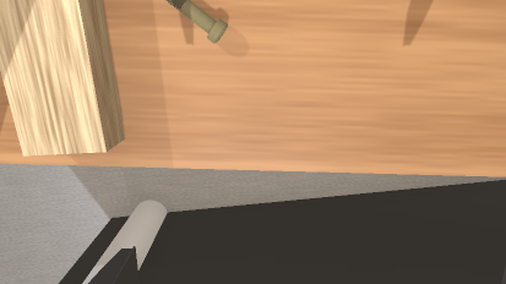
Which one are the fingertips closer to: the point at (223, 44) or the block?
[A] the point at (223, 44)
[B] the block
[A] the point at (223, 44)
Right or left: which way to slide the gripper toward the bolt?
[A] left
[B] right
[A] left
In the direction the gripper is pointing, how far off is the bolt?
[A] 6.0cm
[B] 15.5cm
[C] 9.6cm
[C] 9.6cm
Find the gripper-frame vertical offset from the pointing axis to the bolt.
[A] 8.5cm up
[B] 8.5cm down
[A] 8.5cm up
